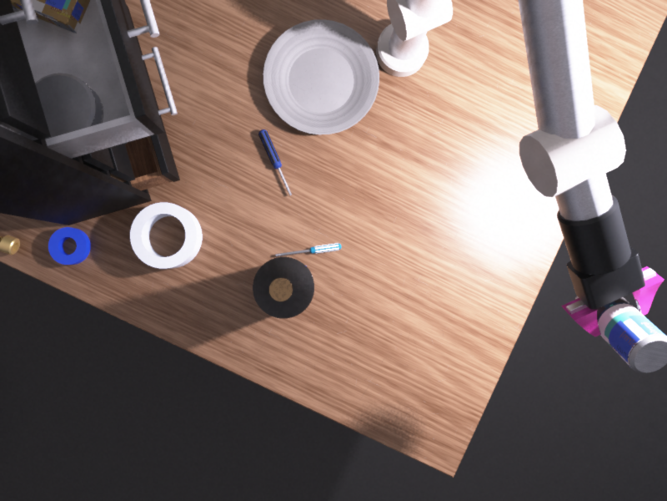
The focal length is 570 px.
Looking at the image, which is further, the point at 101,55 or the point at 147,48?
the point at 147,48

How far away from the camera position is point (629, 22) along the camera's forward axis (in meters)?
1.09

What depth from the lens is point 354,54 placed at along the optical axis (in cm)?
105.2

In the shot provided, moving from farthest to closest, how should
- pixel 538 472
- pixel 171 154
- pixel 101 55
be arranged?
1. pixel 538 472
2. pixel 171 154
3. pixel 101 55

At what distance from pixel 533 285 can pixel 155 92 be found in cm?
78.4

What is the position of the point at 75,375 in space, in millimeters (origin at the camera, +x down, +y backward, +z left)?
(361, -1652, 747)

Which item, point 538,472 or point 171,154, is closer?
point 171,154

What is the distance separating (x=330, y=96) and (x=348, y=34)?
0.12 meters

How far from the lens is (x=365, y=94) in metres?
1.05

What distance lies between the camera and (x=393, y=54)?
1.03m

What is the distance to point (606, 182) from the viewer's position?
0.60 m

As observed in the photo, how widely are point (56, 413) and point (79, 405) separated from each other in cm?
7.0

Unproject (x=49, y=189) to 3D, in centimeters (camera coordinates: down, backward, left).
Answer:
(-8.1, -75.8, 37.7)

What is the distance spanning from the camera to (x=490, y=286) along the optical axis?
3.478ft

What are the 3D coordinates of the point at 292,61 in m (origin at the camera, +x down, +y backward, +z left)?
(-0.348, -1.053, 0.076)

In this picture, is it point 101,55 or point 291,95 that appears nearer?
point 101,55

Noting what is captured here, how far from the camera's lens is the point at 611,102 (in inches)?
42.54

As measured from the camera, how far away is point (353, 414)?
104.2cm

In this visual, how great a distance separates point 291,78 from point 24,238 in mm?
563

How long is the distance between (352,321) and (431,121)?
40.0cm

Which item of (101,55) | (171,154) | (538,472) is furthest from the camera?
(538,472)

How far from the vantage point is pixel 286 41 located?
1040 mm

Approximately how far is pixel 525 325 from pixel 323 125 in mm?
1003
